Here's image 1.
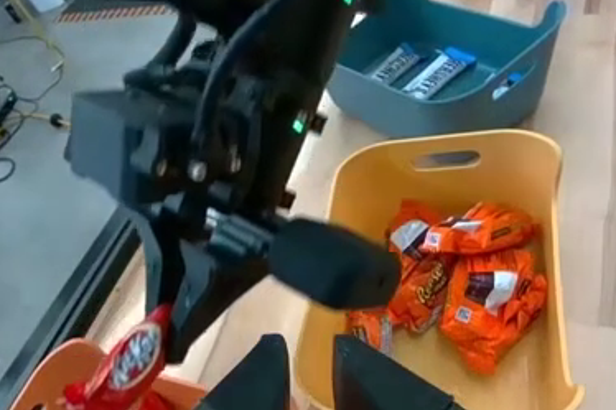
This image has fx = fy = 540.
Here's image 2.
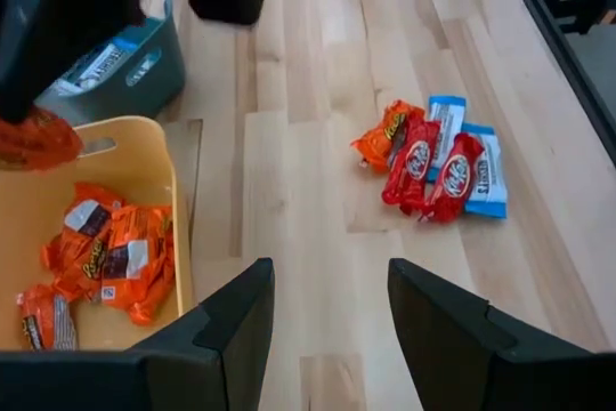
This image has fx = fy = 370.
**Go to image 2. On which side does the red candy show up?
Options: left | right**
right

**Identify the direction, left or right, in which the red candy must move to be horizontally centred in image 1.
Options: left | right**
right

